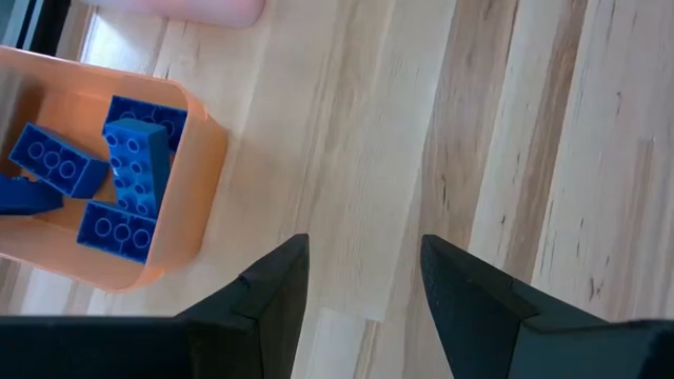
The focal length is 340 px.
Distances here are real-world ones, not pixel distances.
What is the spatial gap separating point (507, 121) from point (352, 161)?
11.4 centimetres

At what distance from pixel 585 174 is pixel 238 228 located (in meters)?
0.251

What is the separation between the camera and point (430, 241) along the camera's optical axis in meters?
0.099

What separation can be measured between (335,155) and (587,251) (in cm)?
18.5

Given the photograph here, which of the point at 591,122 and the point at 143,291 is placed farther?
the point at 143,291

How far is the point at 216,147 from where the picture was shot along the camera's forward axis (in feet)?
0.811

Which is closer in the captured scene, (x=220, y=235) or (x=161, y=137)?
(x=161, y=137)

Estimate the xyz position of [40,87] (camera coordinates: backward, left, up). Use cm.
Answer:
(-27.7, 24.5, 8.6)

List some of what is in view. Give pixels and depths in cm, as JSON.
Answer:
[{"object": "orange bin", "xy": [195, 183], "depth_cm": 22.4}]

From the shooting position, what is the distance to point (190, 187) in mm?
219

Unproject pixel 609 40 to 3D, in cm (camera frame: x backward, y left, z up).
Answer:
(-23.5, -18.8, 10.6)

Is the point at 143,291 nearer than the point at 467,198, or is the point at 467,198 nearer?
the point at 467,198

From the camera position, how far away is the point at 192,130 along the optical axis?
8.10 inches

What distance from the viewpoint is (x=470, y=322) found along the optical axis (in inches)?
3.02

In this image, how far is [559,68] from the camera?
0.238m

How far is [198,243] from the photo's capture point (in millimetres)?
255

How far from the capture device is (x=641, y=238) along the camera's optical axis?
0.224m

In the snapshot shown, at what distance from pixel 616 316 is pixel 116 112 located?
37.9cm
